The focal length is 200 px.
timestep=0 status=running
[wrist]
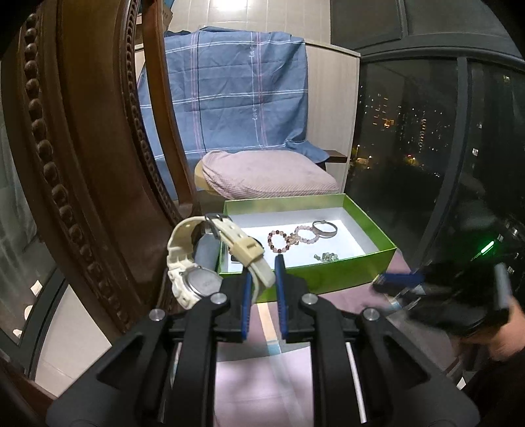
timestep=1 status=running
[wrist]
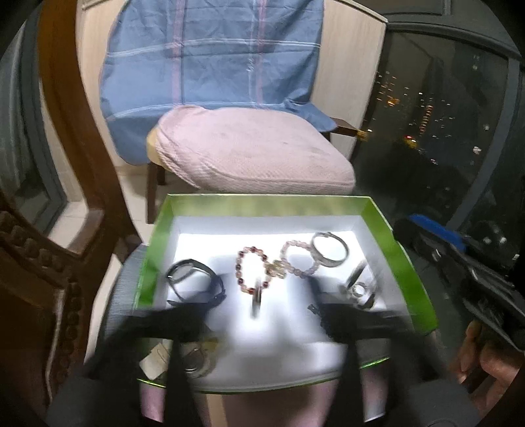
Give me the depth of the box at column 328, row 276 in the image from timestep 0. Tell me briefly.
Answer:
That's 270 millimeters.
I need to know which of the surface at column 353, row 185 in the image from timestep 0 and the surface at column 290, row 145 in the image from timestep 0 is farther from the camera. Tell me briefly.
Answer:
I think the surface at column 353, row 185 in the image from timestep 0.
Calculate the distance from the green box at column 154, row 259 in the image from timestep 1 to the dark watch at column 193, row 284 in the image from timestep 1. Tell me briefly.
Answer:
Approximately 62 millimeters.
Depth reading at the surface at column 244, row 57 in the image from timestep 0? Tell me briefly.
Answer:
About 862 millimeters from the camera.
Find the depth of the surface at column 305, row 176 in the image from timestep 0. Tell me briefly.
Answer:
Roughly 534 millimeters from the viewpoint.
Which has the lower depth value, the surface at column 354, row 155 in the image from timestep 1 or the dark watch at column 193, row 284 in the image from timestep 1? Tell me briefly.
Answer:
That would be the dark watch at column 193, row 284 in the image from timestep 1.
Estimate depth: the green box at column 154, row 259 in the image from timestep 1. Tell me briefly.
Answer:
About 177 millimeters.
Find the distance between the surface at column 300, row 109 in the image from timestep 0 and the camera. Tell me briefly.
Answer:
The surface at column 300, row 109 in the image from timestep 0 sits about 1023 millimeters away.
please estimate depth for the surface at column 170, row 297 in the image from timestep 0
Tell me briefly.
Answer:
Estimated at 193 millimeters.
